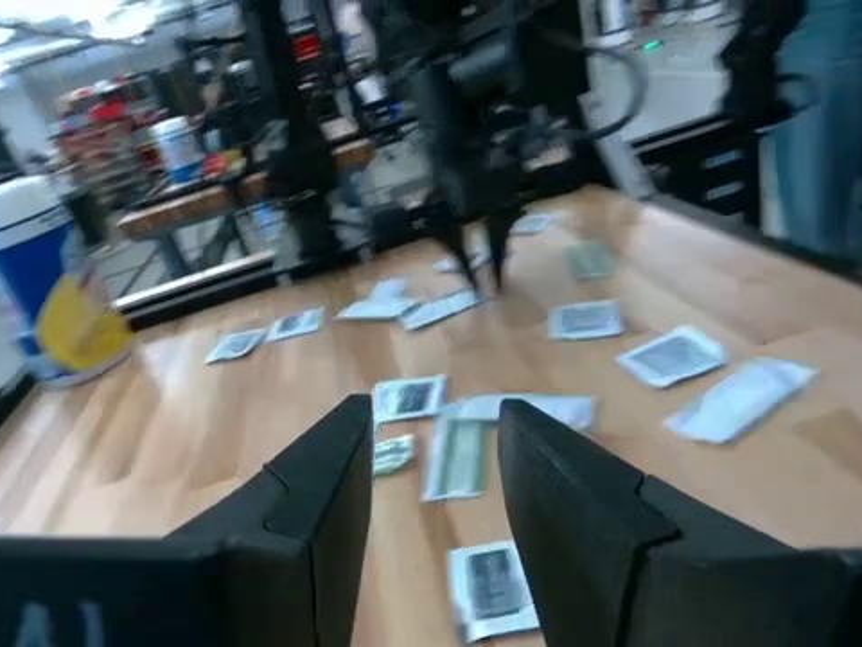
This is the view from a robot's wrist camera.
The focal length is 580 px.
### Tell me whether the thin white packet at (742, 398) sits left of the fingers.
No.

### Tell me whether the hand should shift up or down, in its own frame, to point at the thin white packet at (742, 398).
Down.

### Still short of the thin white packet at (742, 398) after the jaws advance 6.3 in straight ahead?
Yes.

